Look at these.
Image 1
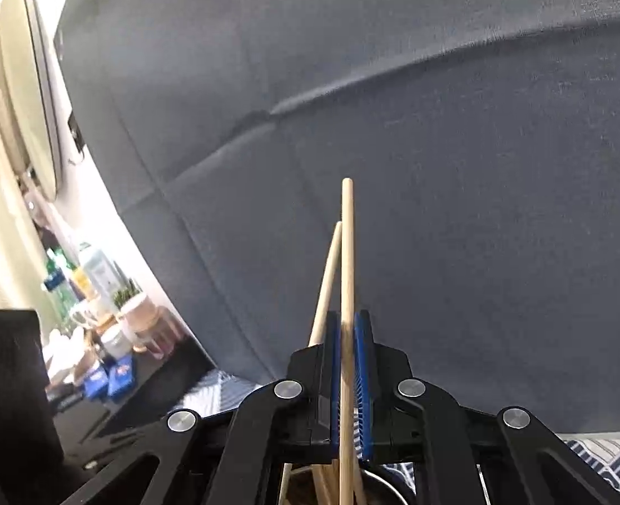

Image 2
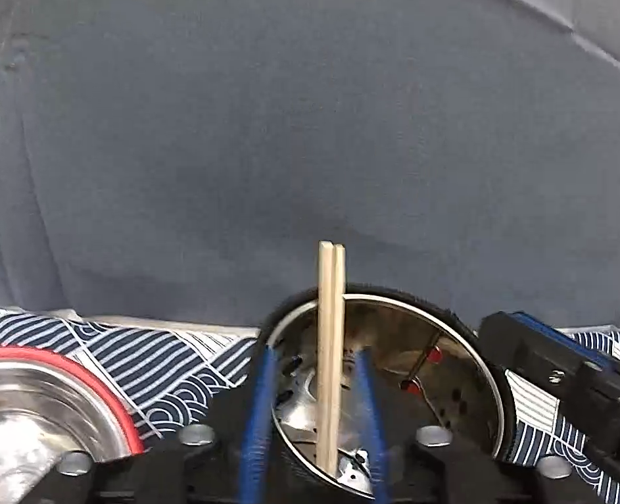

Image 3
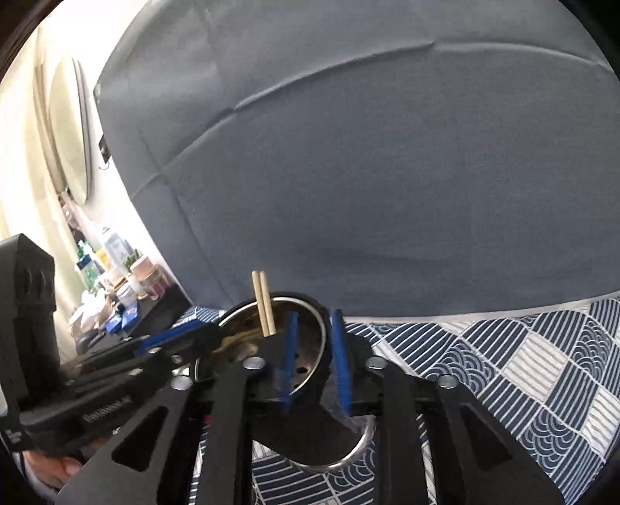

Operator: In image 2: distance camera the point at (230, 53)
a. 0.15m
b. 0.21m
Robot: b
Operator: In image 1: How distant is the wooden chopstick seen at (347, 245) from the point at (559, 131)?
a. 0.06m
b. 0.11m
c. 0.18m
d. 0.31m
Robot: b
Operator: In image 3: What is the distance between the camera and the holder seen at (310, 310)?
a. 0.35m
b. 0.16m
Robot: b
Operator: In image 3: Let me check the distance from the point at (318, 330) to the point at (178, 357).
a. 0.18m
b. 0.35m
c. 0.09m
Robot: c
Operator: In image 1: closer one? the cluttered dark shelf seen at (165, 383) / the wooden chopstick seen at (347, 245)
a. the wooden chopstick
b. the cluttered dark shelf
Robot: a
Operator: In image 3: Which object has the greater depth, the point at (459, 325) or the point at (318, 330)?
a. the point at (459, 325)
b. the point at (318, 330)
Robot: a
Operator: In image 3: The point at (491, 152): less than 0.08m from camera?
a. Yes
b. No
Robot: b
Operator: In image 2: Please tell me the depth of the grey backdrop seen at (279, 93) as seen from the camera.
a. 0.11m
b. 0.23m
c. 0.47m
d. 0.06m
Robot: b
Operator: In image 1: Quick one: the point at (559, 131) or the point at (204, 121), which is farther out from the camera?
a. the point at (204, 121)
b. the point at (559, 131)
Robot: a
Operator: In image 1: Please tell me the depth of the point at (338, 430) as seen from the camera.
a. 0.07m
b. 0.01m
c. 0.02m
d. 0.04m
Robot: a
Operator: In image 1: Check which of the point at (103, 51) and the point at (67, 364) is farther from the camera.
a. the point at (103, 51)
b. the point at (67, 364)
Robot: b
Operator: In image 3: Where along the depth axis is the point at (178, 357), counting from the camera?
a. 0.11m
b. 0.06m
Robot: a
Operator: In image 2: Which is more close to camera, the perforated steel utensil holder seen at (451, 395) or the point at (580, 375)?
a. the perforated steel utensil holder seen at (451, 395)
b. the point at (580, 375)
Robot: b
